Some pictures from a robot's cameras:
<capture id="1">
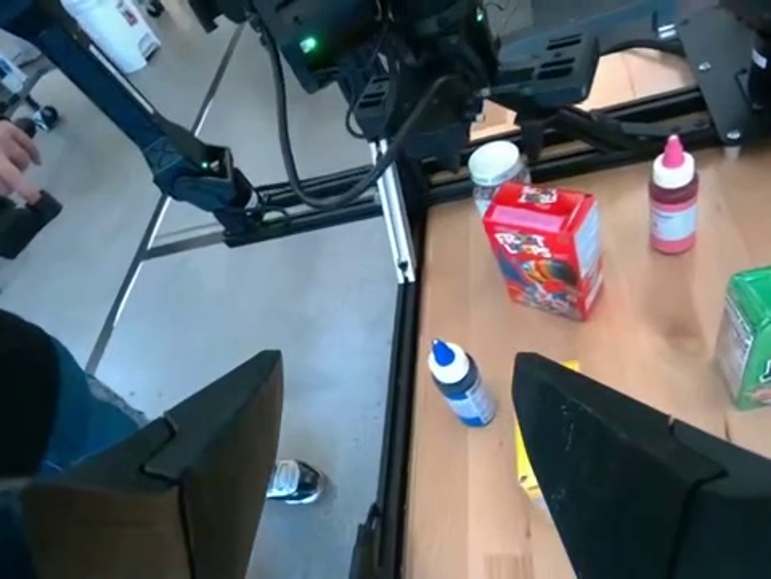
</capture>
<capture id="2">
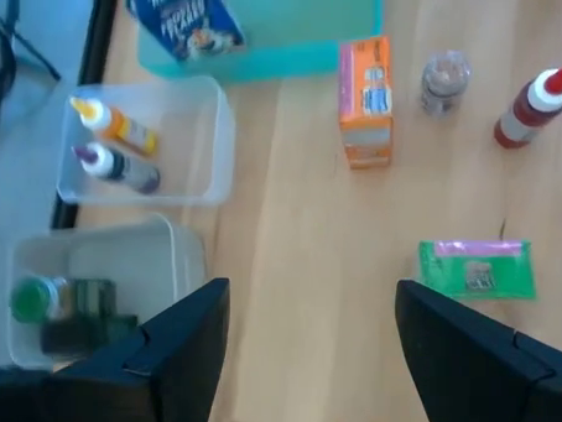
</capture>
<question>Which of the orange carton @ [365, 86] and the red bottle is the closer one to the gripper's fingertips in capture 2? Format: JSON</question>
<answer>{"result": "orange carton"}</answer>
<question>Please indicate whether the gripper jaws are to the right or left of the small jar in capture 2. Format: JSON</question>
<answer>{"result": "left"}</answer>
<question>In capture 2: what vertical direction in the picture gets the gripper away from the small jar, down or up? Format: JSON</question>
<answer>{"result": "down"}</answer>
